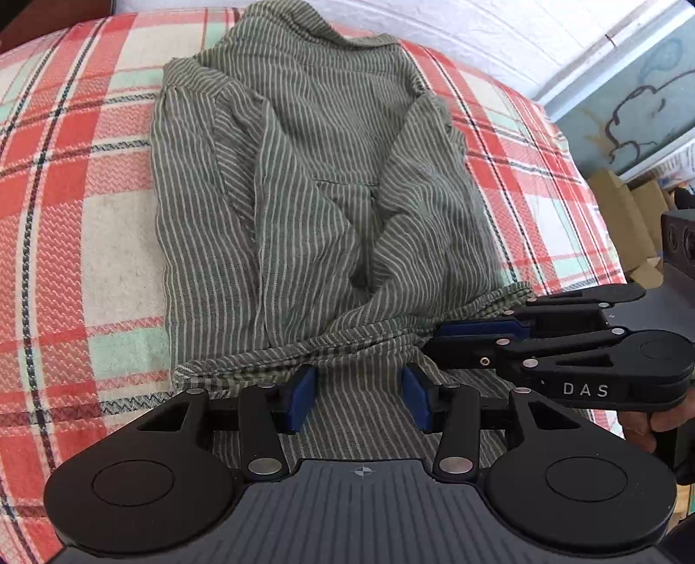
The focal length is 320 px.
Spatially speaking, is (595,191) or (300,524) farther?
(595,191)

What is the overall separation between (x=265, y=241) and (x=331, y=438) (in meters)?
0.095

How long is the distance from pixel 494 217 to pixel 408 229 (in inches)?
5.37

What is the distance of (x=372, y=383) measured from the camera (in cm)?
15.0

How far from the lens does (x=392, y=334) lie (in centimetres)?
15.4

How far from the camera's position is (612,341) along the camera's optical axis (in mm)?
115

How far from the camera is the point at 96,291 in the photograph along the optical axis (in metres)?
0.124

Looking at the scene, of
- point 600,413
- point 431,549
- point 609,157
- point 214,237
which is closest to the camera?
point 431,549

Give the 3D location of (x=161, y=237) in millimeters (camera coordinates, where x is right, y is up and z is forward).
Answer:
(-98, 27, 137)

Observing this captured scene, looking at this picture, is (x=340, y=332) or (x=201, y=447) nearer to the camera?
(x=201, y=447)

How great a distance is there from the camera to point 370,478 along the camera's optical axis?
0.192 feet

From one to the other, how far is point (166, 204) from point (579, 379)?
205 millimetres

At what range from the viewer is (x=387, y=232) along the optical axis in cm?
17.2

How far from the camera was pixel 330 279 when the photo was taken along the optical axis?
0.159 metres

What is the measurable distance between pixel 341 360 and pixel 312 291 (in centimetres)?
3.5

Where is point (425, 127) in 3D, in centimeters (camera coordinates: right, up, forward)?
(4.6, 11.7, 20.5)

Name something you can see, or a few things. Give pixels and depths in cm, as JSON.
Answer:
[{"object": "shirt", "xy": [304, 182], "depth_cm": 16.0}, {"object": "bed cover", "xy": [87, 243], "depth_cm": 12.7}]

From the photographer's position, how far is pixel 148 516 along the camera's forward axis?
40 mm
